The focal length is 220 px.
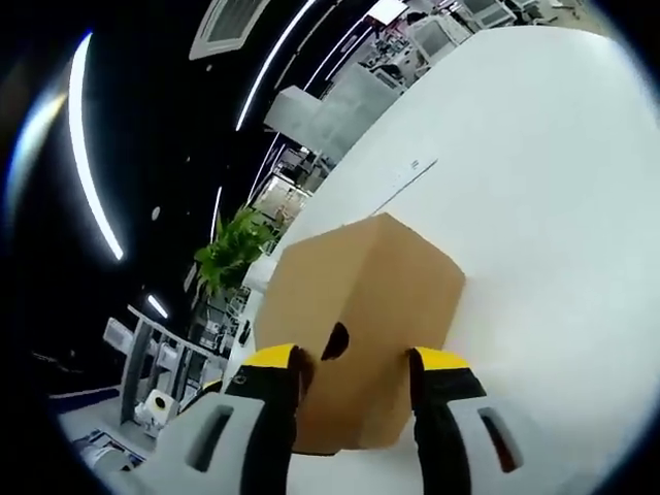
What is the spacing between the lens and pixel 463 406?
52 millimetres

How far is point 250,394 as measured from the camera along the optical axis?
61 millimetres

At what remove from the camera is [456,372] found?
0.076m

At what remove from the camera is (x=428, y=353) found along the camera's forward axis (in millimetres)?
97

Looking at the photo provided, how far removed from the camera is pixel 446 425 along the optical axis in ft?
0.148

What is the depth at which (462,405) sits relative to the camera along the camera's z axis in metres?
0.052

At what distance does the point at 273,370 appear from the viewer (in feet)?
0.266
